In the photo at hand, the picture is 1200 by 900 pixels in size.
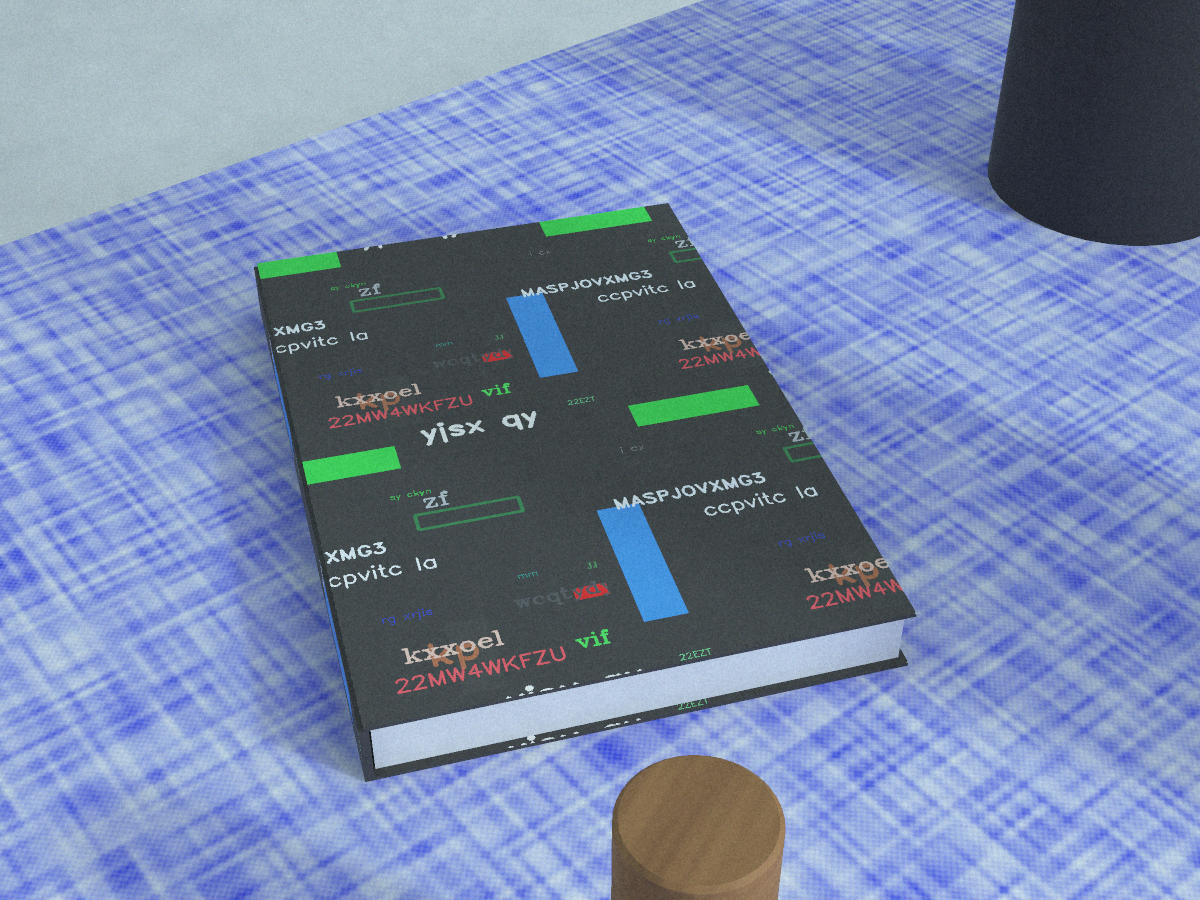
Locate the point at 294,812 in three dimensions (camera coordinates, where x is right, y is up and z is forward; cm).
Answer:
(-6.0, -7.2, 33.1)

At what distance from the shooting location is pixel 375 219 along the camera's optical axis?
504 millimetres

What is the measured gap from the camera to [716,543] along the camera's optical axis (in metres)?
0.369

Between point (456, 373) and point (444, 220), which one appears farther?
point (444, 220)

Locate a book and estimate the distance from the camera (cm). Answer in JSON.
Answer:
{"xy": [558, 490], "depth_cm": 38.3}

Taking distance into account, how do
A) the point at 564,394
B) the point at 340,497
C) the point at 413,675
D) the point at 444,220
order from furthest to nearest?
the point at 444,220 > the point at 564,394 > the point at 340,497 > the point at 413,675

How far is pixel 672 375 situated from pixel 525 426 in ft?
0.135

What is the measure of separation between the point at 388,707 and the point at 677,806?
3.98 inches

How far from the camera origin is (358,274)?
452mm

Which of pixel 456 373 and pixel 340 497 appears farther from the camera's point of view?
pixel 456 373

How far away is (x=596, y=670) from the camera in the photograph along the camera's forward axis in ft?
1.113

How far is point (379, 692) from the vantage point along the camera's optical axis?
335 millimetres

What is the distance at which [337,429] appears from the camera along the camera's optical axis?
0.400 metres

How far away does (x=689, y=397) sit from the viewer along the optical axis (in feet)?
1.344

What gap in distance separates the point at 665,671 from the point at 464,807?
49mm

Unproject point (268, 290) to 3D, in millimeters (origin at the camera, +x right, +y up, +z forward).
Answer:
(-88, 42, 445)

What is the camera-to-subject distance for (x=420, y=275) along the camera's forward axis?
1.480 ft

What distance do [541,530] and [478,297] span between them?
94mm
